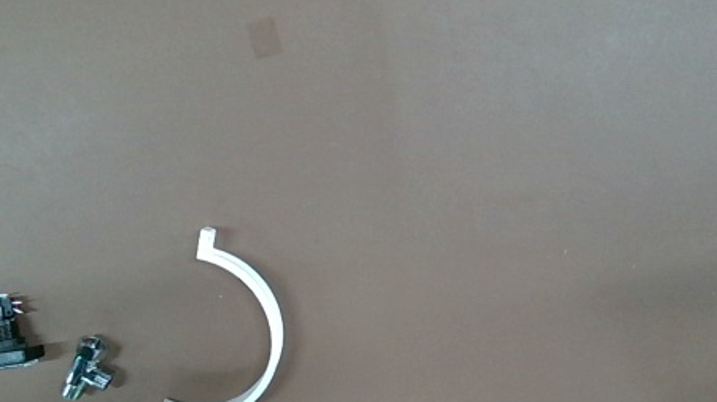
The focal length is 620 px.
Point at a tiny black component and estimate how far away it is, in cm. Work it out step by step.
Pixel: (8, 351)
Edge pixels: (6, 294), (6, 367)
Size in the image = 367 − 294 = 73 px
Real size ≈ 6.4 cm
Distance = focal length × real size ÷ size in the image = 620 × 6.4 ÷ 73 = 54.4 cm
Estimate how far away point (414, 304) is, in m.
0.549
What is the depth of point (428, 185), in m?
0.529
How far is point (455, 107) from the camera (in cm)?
51.7
